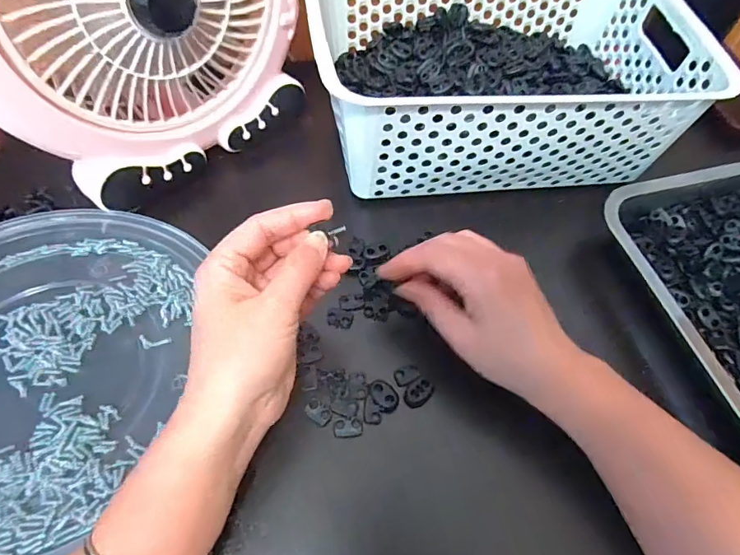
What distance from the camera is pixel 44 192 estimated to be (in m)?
0.389

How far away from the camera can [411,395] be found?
309mm

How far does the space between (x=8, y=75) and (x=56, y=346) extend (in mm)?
169

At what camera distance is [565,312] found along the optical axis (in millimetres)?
416

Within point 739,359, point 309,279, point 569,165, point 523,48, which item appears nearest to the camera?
point 309,279

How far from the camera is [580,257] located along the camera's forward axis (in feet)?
1.353

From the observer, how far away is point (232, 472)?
227 mm

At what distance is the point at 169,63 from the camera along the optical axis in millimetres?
340

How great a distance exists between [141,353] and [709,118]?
59.1 cm

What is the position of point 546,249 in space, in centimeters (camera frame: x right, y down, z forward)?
(16.6, -2.7, 43.0)

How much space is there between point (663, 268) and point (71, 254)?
45.4 centimetres

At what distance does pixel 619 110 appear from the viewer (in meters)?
0.333

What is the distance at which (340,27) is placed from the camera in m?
0.465

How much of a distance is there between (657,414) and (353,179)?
0.272 meters

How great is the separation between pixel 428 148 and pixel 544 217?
152 millimetres

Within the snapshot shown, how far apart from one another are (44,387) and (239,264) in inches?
6.33

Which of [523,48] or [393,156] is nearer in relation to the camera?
[393,156]

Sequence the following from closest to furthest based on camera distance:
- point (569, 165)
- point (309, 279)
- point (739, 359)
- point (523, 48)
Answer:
point (309, 279)
point (739, 359)
point (569, 165)
point (523, 48)

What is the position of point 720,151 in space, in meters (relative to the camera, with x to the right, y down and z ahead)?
(0.388, -0.140, 0.498)

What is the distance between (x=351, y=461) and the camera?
14.82 inches

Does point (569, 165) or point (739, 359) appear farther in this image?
point (569, 165)

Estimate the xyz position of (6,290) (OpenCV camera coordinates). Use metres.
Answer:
(-0.256, 0.009, 0.336)
